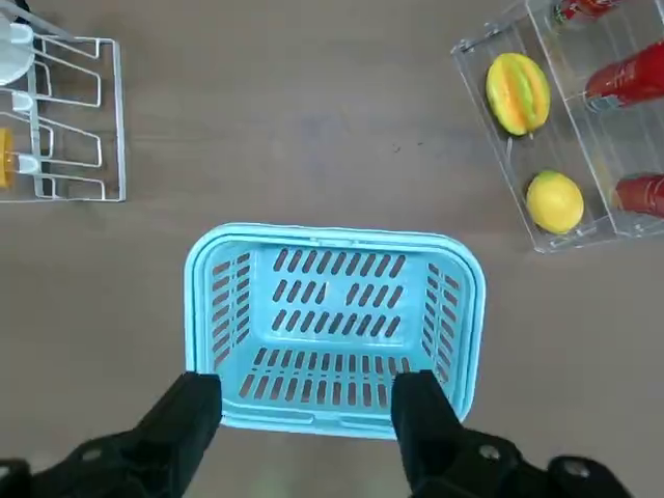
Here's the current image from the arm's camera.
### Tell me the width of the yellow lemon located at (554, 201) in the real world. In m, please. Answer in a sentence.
The physical width of the yellow lemon located at (554, 201) comes out to 0.080 meters.

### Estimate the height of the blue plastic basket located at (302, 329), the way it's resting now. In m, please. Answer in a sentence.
As it sits, the blue plastic basket located at (302, 329) is 0.181 meters tall.

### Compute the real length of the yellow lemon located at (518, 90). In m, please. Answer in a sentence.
The longest visible dimension of the yellow lemon located at (518, 90) is 0.103 meters.

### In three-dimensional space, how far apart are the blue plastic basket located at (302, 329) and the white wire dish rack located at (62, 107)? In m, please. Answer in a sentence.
The vector from the blue plastic basket located at (302, 329) to the white wire dish rack located at (62, 107) has a length of 0.487 meters.

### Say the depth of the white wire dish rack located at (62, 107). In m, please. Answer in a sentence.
From the viewpoint of this photo, the white wire dish rack located at (62, 107) is 0.589 meters away.

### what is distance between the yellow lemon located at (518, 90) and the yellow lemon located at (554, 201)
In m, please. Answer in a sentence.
A straight line from the yellow lemon located at (518, 90) to the yellow lemon located at (554, 201) would be 0.148 meters long.

